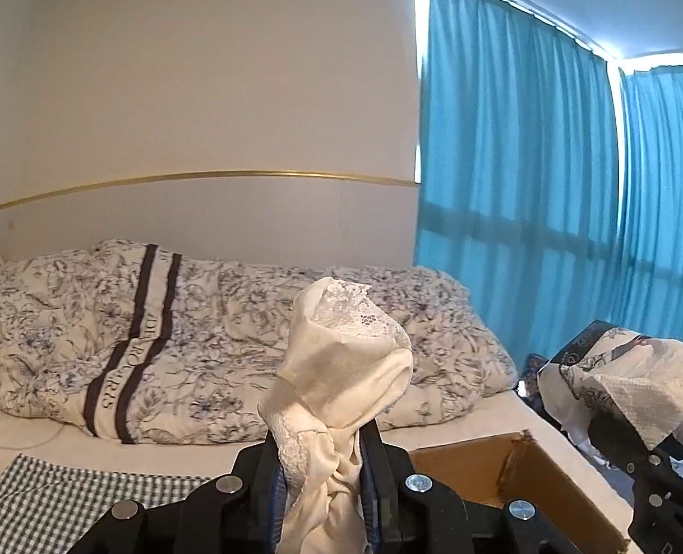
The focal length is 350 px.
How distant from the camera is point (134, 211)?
4.010ft

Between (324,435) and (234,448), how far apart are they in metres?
0.634

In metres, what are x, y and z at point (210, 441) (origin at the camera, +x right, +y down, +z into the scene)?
(-0.264, 0.326, 0.602)

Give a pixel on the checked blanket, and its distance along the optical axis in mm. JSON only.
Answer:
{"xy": [72, 502], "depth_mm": 363}

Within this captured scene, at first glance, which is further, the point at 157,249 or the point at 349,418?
the point at 157,249

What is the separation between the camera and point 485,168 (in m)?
1.547

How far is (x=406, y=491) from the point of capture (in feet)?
0.220

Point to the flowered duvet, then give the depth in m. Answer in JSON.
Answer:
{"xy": [201, 334], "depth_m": 0.919}

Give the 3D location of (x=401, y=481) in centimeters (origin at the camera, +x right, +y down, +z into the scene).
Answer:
(1.5, 4.9, 7.2)

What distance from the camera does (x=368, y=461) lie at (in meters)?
0.081

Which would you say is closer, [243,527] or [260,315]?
[243,527]

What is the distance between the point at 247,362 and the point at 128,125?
3.789 feet

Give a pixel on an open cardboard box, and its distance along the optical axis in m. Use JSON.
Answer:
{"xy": [548, 485], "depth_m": 0.366}

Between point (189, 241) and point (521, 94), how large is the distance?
5.908ft

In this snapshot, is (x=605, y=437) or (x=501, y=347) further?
(x=501, y=347)

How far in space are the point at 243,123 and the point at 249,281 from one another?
688 millimetres

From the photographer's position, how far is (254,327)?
0.923 m

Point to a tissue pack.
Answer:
[627, 379]

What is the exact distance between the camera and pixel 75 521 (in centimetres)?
32.8

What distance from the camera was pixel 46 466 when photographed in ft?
1.352

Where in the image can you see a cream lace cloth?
(341,390)

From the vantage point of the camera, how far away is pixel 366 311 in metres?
0.102
